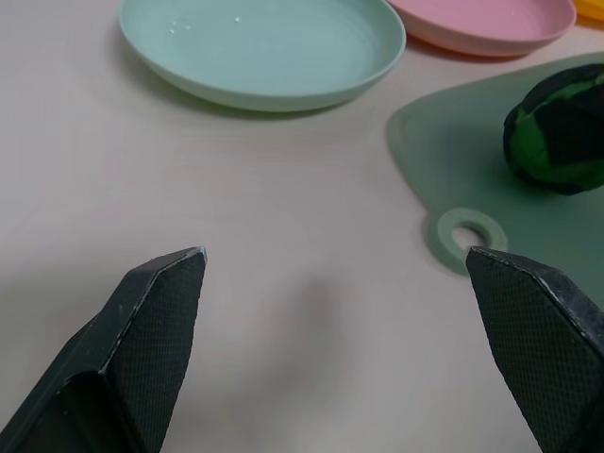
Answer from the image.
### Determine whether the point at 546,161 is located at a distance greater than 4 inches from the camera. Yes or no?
yes

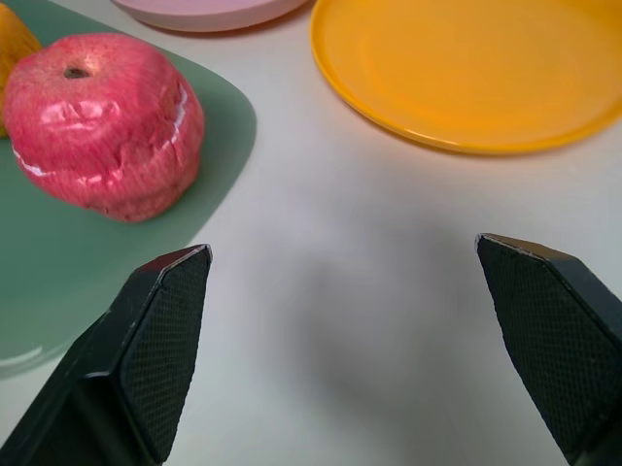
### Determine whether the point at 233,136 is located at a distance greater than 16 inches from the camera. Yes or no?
no

